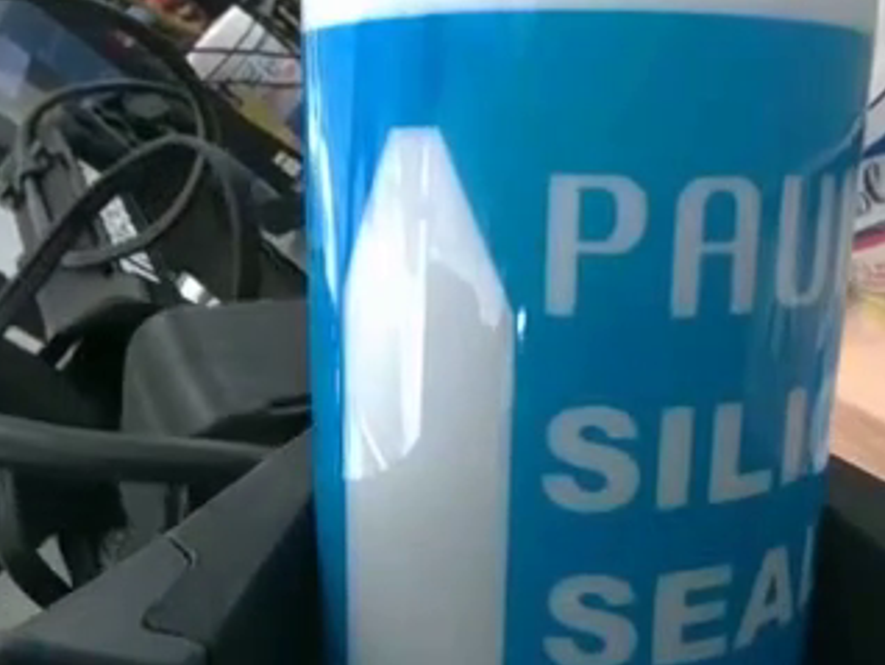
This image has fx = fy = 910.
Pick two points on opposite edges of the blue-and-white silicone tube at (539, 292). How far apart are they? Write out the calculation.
Physical span ≈ 4.1 cm
Edges: (313, 292), (841, 292)
Apparent span = 841 − 313 = 528 px
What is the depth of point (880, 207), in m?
0.446
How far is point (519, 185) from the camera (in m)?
0.060
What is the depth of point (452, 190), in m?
0.062
